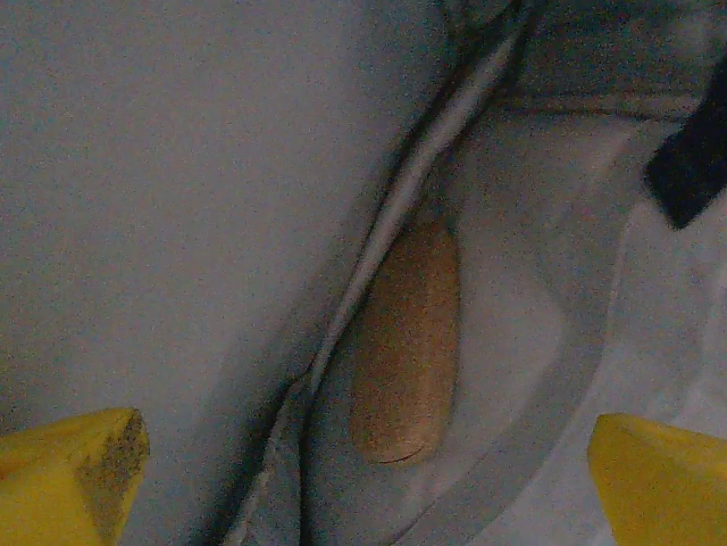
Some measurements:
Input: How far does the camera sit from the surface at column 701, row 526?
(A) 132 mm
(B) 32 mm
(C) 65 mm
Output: C
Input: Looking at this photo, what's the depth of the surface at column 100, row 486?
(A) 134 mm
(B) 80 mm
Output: B
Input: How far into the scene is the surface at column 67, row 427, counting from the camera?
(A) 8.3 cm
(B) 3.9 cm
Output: A
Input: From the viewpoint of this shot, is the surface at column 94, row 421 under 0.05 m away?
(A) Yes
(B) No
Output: B
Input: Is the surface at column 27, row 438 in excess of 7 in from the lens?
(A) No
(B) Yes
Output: A
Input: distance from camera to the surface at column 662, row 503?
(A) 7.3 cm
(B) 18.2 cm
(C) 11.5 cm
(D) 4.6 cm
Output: A
